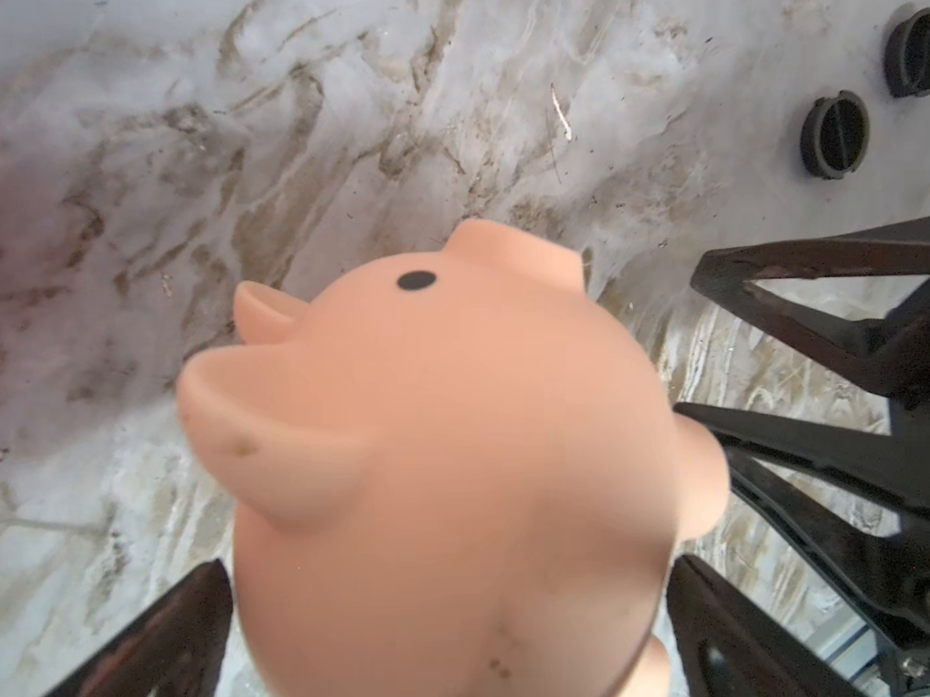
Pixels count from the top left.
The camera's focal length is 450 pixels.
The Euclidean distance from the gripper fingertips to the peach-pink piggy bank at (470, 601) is 2.8 centimetres.
